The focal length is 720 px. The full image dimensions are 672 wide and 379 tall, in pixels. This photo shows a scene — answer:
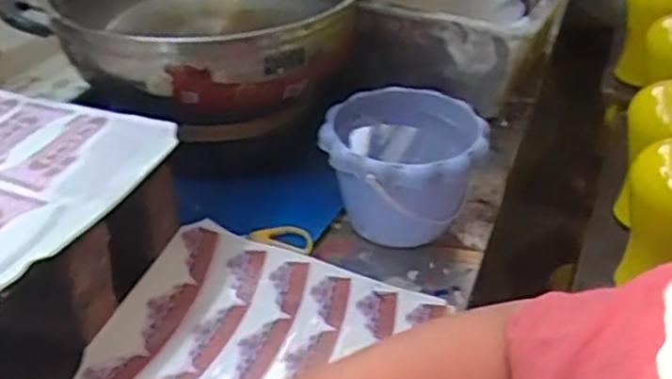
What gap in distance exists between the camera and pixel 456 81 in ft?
3.21

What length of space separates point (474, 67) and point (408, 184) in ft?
1.20

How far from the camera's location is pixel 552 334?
37.0 centimetres

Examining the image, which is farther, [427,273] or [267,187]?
[267,187]

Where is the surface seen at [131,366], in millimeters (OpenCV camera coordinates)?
(-170, 147, 596)

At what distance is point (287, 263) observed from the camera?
0.69m

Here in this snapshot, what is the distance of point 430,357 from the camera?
392 mm

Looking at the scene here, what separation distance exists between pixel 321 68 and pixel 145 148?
10.39 inches

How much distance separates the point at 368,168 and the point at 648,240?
291 mm

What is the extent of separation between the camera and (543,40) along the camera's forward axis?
3.771 ft

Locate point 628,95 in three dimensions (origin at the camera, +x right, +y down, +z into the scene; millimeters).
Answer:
(543, -174, 1330)

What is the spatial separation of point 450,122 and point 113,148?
1.147 feet

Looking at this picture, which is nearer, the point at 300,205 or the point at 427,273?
the point at 427,273

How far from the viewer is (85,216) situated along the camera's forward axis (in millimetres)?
544

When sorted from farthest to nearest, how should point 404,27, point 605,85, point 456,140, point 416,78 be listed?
point 605,85, point 416,78, point 404,27, point 456,140

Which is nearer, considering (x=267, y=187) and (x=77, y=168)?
(x=77, y=168)

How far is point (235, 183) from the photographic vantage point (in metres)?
0.82

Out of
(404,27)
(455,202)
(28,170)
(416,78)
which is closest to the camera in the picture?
(28,170)

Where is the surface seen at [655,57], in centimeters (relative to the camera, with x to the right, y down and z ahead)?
(48.0, -19.9, 107.5)

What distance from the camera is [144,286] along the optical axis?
2.102ft

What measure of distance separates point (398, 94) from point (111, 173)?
0.32 metres

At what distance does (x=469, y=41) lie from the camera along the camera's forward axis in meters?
0.92

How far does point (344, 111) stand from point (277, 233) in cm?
14.8
